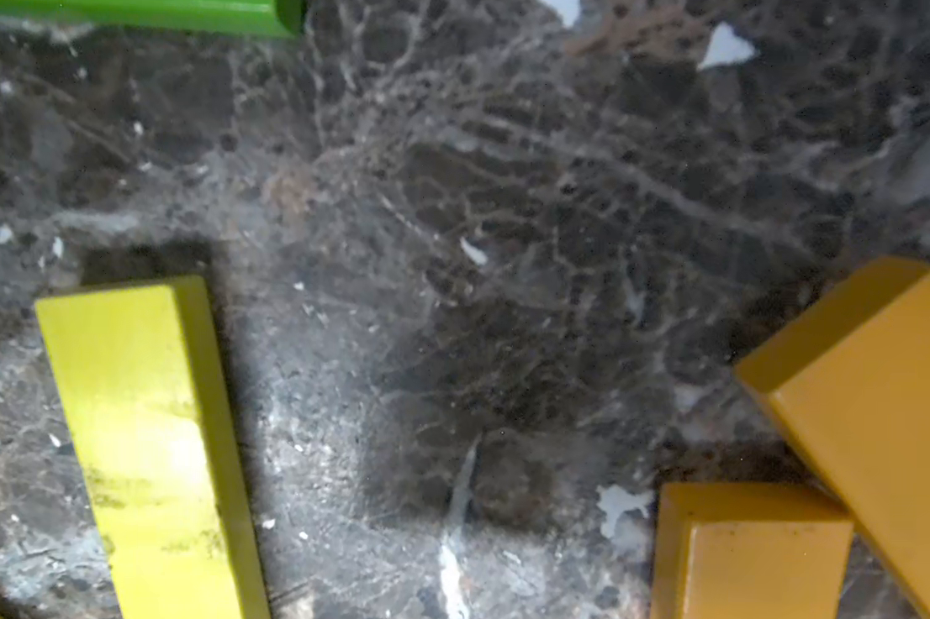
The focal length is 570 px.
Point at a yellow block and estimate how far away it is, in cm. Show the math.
Position in the image: (133, 350)
Edge pixels: (92, 510), (242, 479)
Size in pixels = √((242 - 92)² + (510 - 479)²) = 153 px
Actual size ≈ 3.1 cm
Depth = focal length · actual size / size in pixels = 570 · 3.1 / 153 = 11.5 cm
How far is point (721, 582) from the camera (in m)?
0.107
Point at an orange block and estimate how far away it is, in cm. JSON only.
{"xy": [750, 560], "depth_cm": 10.5}
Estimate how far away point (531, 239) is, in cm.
10.5
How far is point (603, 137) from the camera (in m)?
0.099
